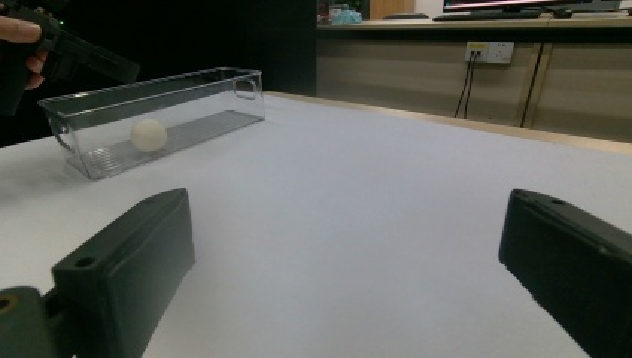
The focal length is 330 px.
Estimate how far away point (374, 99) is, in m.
1.77
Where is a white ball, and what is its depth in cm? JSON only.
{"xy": [148, 134], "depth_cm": 36.6}
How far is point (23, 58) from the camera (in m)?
0.30
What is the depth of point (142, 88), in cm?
42.6
